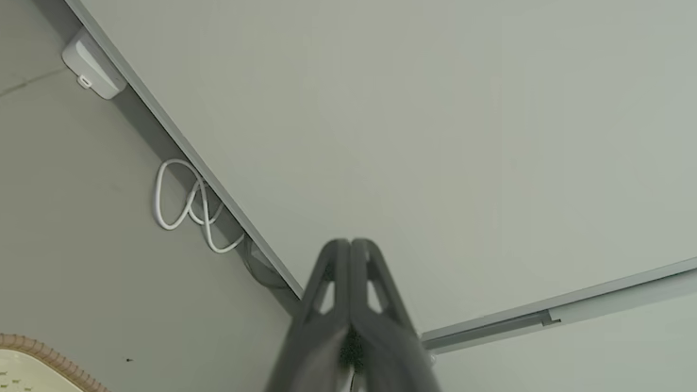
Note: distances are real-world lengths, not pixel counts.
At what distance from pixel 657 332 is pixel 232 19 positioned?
904 millimetres

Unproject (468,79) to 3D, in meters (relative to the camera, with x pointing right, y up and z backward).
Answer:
(0.166, 0.161, -0.640)

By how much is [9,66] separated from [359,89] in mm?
461

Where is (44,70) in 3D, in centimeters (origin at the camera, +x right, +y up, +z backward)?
(-42.3, 17.6, -65.3)

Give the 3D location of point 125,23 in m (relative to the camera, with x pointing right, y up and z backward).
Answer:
(-0.313, 0.244, -0.664)

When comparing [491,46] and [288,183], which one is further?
[288,183]

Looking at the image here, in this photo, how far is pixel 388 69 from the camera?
0.648 meters

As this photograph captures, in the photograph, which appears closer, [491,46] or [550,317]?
[491,46]

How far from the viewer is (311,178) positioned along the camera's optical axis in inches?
29.82

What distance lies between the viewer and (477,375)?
0.954m

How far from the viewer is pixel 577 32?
0.589 metres

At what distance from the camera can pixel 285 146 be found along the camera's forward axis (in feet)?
2.408

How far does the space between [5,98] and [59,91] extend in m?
0.086

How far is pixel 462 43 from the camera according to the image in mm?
618

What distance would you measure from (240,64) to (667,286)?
0.805 meters

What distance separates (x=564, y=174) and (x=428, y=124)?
0.224 metres

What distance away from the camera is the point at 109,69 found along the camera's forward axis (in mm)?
714

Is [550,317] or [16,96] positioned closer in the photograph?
[16,96]

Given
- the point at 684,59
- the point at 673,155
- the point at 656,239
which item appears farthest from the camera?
the point at 656,239

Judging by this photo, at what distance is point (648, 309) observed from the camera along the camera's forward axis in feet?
2.618

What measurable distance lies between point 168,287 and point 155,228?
0.096 m

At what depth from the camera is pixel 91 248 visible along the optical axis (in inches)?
24.04

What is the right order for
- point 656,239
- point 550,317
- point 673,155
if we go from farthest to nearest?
point 550,317
point 656,239
point 673,155
